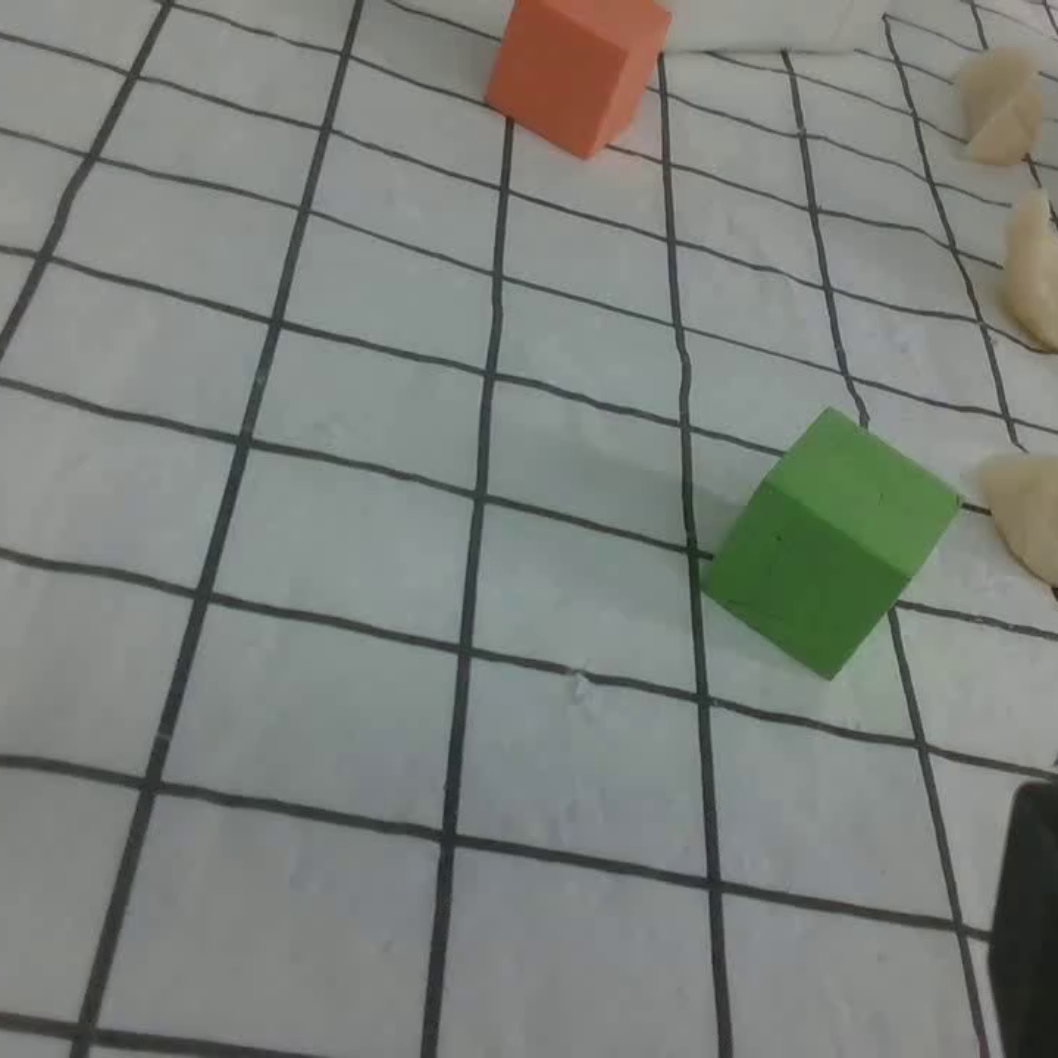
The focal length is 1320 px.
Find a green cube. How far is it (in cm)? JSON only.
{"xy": [848, 512], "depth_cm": 26.1}
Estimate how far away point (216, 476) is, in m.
0.258
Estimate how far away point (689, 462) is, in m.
0.310
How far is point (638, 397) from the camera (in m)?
0.319
